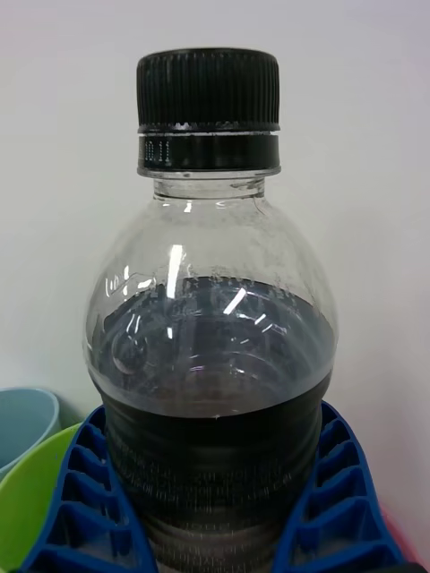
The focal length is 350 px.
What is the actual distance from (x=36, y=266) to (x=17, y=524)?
240 mm

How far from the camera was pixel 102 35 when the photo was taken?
0.872 ft

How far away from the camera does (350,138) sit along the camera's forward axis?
9.26 inches

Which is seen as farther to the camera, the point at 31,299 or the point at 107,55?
the point at 31,299

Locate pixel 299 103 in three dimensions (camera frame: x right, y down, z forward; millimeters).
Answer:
(61, -128, 241)

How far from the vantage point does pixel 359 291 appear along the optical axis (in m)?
0.257

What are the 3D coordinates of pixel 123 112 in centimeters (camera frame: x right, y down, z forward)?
(-6.9, -13.9, 27.4)

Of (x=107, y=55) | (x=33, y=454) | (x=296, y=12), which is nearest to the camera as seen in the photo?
(x=296, y=12)

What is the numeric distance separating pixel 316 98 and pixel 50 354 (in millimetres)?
388

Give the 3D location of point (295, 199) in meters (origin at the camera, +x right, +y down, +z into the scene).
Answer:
(0.061, -0.066, 0.257)

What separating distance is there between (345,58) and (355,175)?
0.074 m

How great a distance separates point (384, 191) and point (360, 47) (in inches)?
3.64

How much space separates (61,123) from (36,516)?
1.150ft

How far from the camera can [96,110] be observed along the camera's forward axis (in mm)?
283

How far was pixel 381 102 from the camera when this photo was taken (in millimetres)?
226

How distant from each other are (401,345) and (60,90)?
33.9 centimetres

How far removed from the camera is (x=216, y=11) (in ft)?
0.787

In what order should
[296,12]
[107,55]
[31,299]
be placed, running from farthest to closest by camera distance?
1. [31,299]
2. [107,55]
3. [296,12]

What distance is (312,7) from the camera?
8.85 inches

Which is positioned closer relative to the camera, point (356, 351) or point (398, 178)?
point (398, 178)

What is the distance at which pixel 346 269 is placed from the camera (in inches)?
10.07

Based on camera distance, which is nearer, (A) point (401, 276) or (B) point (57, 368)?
(A) point (401, 276)

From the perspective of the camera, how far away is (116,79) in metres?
0.270
